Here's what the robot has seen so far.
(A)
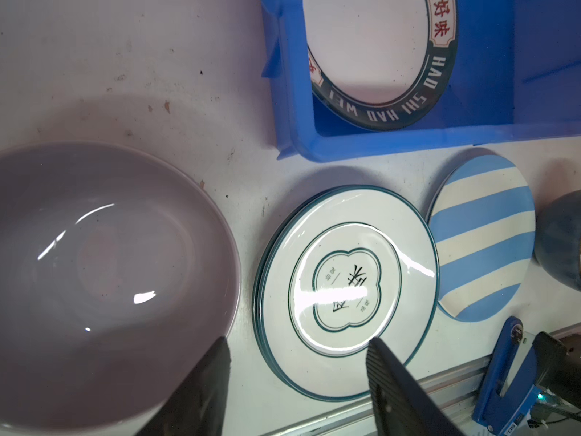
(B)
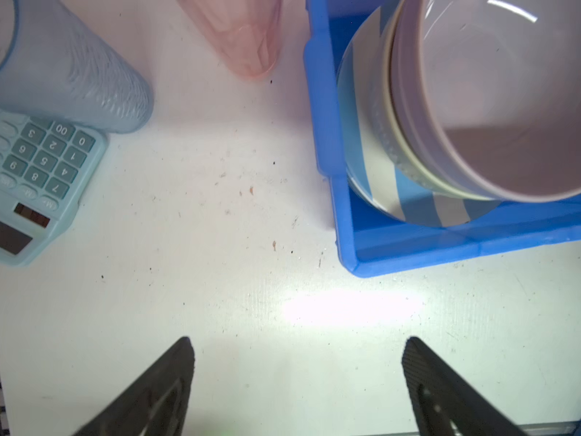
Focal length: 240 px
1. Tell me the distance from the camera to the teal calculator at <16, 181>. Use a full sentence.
From the lens, the teal calculator at <16, 181> is about 0.252 m away.
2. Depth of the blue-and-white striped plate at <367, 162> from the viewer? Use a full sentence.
From the viewpoint of this photo, the blue-and-white striped plate at <367, 162> is 0.223 m away.
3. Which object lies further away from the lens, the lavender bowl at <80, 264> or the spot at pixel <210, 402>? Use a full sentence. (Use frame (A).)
Between the lavender bowl at <80, 264> and the spot at pixel <210, 402>, the greater distance from the camera belongs to the lavender bowl at <80, 264>.
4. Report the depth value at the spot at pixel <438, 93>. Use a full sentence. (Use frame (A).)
The spot at pixel <438, 93> lies at roughly 0.241 m from the camera.
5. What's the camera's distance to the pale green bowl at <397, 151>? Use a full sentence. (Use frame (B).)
The pale green bowl at <397, 151> appears at a camera distance of 0.164 m.
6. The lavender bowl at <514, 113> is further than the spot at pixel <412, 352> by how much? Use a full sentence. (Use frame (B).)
The lavender bowl at <514, 113> is more remote from the camera than the spot at pixel <412, 352> by 0.085 m.
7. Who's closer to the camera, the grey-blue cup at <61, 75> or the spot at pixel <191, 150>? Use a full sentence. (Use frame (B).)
Of the two, the grey-blue cup at <61, 75> and the spot at pixel <191, 150>, the one nearest the camera is the grey-blue cup at <61, 75>.
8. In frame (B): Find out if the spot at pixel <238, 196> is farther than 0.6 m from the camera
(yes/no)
No.
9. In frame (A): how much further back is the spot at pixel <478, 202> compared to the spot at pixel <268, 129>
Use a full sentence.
The depth of the spot at pixel <478, 202> minus the depth of the spot at pixel <268, 129> comes out to 0.088 m.
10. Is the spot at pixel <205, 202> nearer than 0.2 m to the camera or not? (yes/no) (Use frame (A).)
Yes.
